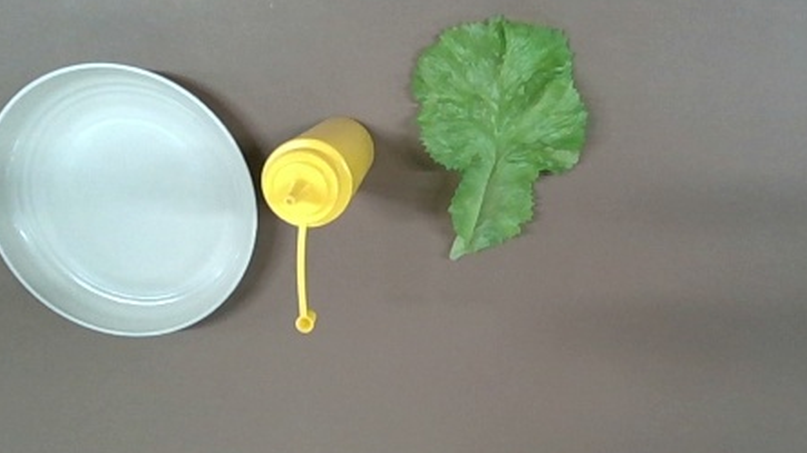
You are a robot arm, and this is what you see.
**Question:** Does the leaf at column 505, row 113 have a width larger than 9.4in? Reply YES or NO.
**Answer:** NO

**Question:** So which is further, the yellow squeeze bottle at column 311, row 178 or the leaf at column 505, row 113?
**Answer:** The leaf is more distant.

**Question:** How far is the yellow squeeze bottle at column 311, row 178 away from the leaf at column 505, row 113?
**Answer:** They're about 173mm apart.

